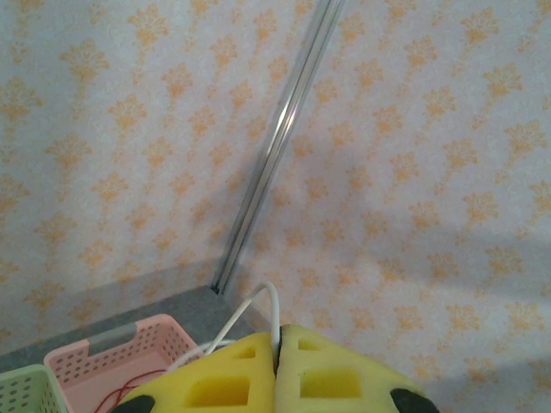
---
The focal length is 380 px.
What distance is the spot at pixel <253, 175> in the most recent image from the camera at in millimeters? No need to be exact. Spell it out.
Eight hundred forty-four millimetres.

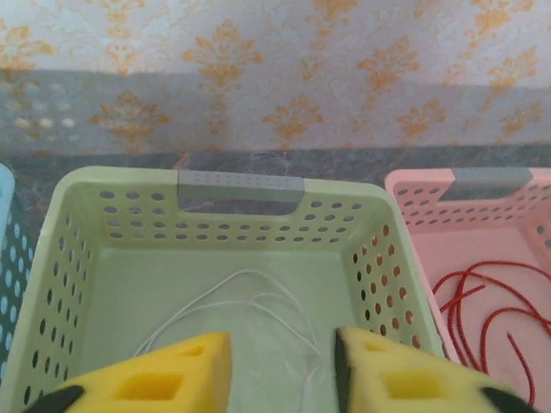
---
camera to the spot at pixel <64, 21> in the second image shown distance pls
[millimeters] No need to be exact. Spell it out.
Two hundred thirty millimetres.

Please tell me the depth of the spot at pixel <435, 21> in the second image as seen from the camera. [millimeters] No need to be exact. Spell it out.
Two hundred ninety-three millimetres.

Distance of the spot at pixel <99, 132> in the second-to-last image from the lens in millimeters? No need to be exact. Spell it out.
Five hundred twenty-two millimetres.

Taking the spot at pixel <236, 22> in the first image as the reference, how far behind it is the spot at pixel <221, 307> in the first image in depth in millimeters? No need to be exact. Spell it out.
Two hundred seventy-seven millimetres.

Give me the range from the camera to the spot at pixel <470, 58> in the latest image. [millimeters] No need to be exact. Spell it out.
Three hundred thirty-seven millimetres.

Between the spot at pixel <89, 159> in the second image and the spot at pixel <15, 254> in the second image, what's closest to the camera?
The spot at pixel <15, 254> in the second image.

